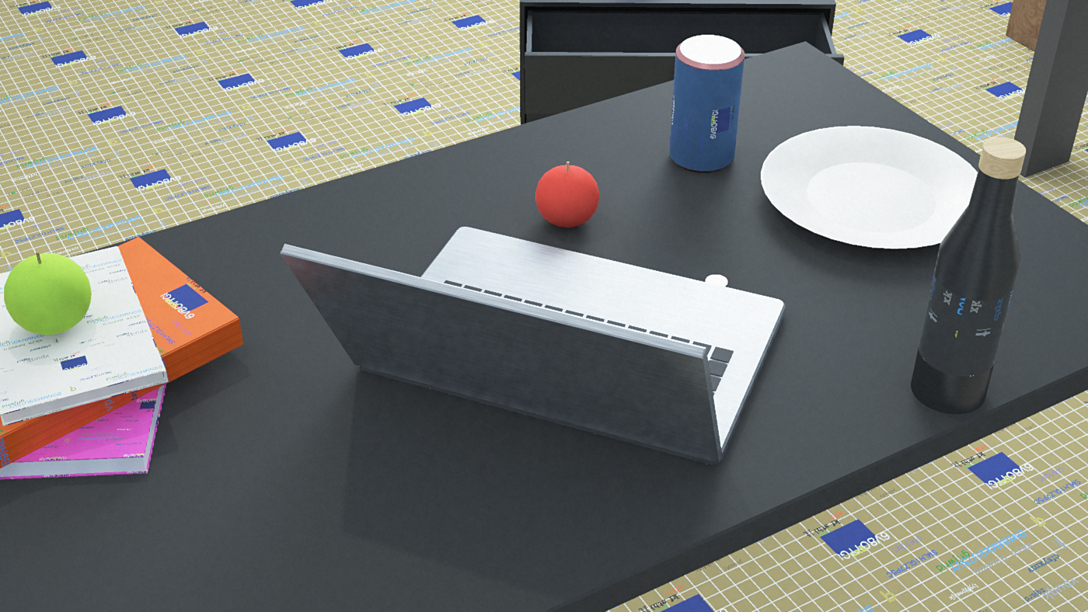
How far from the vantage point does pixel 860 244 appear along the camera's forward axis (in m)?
1.31

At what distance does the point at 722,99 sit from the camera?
1389mm

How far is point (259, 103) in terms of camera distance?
3404 mm

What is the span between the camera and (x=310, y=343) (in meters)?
1.23

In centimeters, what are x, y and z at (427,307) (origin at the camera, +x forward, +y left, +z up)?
(102.3, 8.2, -0.1)

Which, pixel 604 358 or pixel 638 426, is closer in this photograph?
pixel 604 358

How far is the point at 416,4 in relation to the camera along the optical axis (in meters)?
3.82

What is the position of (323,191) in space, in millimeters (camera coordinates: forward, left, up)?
(1413, 215, 112)

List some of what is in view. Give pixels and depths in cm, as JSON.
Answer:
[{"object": "laptop", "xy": [552, 345], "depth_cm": 100.7}, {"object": "coin", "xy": [716, 280], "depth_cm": 129.8}]

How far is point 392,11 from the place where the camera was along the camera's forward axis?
378.7 cm

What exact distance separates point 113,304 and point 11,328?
80 millimetres

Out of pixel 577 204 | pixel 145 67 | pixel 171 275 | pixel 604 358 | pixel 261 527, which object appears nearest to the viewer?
pixel 604 358

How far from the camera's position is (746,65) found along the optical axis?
1.62 meters

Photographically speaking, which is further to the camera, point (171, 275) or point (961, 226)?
point (171, 275)

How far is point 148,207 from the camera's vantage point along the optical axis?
305.7cm

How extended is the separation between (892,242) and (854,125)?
235 mm

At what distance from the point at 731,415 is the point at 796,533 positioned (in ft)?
4.09

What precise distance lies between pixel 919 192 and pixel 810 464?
408 millimetres
